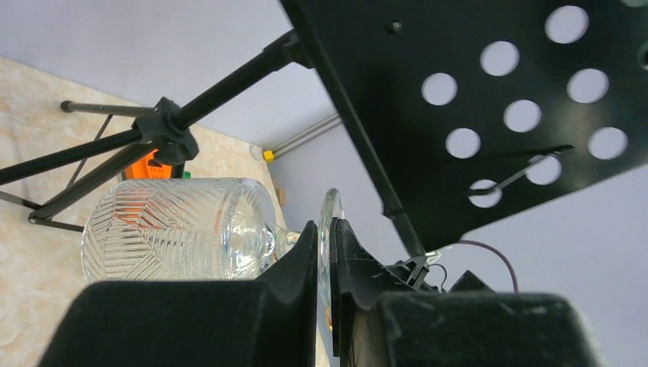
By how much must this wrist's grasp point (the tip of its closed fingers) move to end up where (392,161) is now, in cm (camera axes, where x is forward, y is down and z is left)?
(8.8, -3.5, -4.5)

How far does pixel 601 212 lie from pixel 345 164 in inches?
24.65

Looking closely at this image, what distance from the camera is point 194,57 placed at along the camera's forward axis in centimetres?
60.1

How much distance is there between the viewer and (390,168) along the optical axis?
0.24 meters

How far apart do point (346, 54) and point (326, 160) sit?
31.77 inches

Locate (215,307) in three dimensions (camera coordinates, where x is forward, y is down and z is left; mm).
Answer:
(32, 12, 11)

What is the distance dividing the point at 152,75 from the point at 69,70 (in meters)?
0.12

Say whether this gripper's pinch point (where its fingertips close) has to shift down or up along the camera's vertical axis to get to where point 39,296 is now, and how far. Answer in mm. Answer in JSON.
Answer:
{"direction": "down", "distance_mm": 117}

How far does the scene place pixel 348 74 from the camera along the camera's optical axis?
0.724 feet

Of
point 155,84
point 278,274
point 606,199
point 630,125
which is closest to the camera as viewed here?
point 278,274

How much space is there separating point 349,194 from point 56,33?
0.73 m

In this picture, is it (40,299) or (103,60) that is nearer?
(40,299)

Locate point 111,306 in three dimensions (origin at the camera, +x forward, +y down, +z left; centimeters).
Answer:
(3.3, 1.2, 2.2)

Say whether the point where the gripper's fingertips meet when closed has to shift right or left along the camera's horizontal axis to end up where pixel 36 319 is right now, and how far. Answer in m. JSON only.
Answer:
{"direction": "left", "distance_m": 0.344}

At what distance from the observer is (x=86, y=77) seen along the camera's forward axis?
1.826 feet

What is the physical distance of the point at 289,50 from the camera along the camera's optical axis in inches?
10.60

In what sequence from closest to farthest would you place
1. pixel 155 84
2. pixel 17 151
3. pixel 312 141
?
pixel 17 151 → pixel 155 84 → pixel 312 141

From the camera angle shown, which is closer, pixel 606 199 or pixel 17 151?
pixel 17 151

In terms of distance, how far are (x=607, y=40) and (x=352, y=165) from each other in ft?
2.58

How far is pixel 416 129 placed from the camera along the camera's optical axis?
0.24 m

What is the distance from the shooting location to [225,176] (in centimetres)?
81.6

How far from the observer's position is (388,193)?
23.4 centimetres

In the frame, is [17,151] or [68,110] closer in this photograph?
[17,151]

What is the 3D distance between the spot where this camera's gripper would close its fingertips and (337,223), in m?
0.01

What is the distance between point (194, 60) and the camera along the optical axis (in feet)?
1.99

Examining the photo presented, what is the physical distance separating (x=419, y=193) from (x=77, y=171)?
0.51 meters

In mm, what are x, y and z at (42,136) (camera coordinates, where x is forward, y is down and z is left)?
(474, -68, 417)
